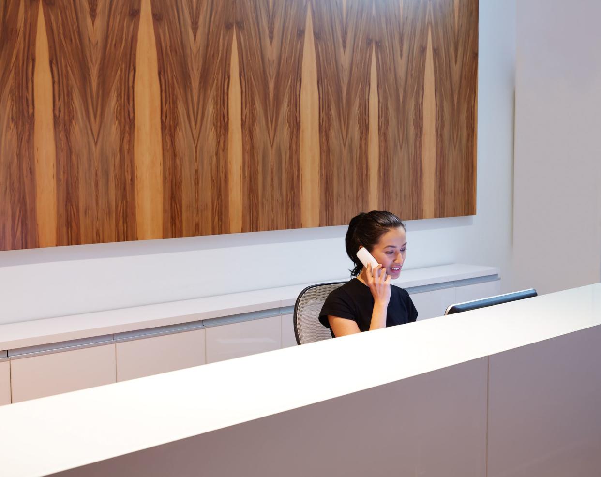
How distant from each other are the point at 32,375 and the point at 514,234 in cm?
390

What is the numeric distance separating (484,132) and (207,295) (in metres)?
2.72

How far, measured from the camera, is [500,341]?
50.4 inches

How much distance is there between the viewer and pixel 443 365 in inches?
44.1

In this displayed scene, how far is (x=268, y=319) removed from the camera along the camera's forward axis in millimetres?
3420

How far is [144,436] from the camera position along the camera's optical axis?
0.83 m

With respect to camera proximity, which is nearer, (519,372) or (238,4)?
(519,372)

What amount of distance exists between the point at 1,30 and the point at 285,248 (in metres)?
1.99

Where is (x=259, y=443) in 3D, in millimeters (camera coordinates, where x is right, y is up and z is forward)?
(-60, -296, 884)

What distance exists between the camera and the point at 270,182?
377 centimetres

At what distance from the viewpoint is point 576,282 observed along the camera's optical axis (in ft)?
15.6

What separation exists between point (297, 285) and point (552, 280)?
2224 mm

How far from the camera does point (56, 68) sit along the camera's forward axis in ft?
9.80

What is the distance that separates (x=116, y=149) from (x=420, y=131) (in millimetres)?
2253

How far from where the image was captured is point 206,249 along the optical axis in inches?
143

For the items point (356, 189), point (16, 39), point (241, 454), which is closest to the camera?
point (241, 454)

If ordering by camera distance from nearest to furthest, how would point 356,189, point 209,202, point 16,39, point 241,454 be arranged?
point 241,454 < point 16,39 < point 209,202 < point 356,189

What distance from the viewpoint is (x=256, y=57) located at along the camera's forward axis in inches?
144

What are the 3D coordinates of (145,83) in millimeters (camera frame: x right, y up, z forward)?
(-823, 825, 3256)

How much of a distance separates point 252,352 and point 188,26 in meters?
1.84

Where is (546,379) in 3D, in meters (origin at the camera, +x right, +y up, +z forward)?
(0.52, -0.30, 1.29)

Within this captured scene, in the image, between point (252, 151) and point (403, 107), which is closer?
point (252, 151)
